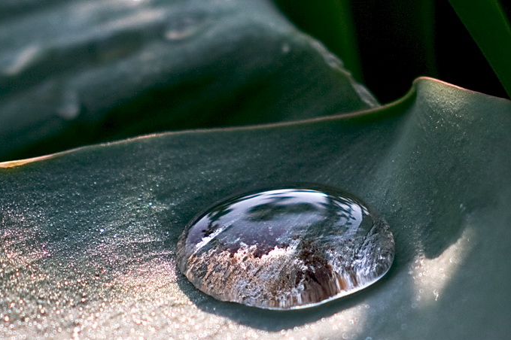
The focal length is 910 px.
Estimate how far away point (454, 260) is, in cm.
3.6
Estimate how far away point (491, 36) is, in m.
0.043
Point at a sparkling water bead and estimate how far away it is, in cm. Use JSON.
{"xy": [286, 247], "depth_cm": 4.2}
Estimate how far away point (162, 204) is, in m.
0.045
